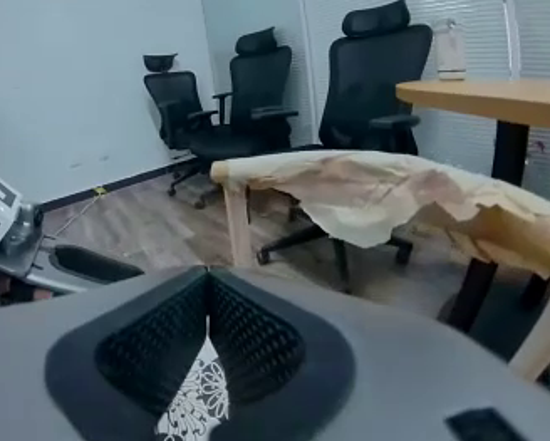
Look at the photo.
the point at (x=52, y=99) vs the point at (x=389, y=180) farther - the point at (x=52, y=99)
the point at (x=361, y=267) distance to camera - 3.7 ft
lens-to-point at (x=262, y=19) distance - 4.6 ft
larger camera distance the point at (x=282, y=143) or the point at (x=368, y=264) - the point at (x=282, y=143)
